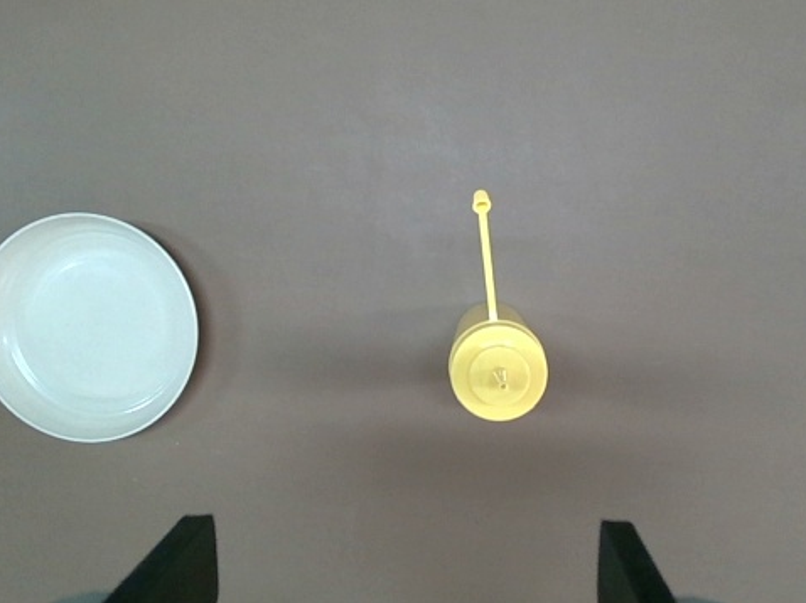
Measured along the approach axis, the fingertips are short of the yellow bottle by 0.23 m.
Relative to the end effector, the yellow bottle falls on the right.
